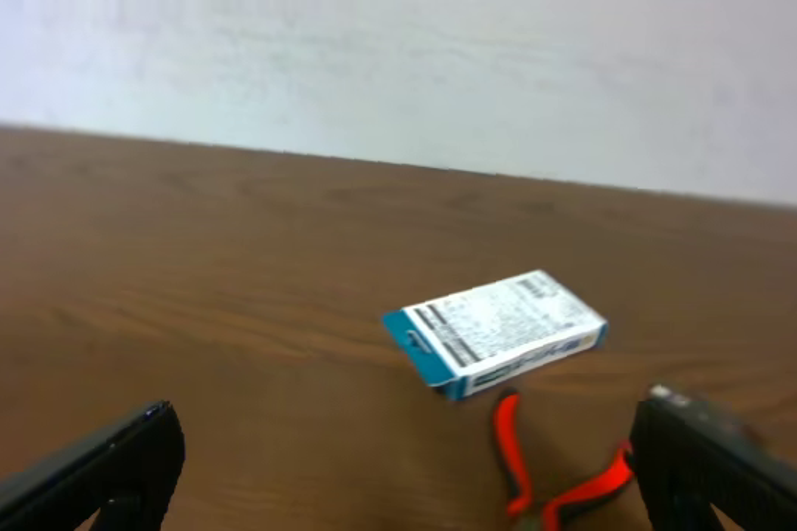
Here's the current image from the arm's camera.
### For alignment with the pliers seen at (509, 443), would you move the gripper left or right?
right

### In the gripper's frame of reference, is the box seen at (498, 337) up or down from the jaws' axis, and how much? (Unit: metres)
down: 0.111

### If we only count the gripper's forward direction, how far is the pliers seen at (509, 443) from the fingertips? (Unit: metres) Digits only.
0.136

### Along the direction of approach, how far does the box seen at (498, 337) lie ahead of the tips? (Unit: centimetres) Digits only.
20.6

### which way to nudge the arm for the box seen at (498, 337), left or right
right

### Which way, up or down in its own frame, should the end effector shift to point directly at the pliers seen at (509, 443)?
down

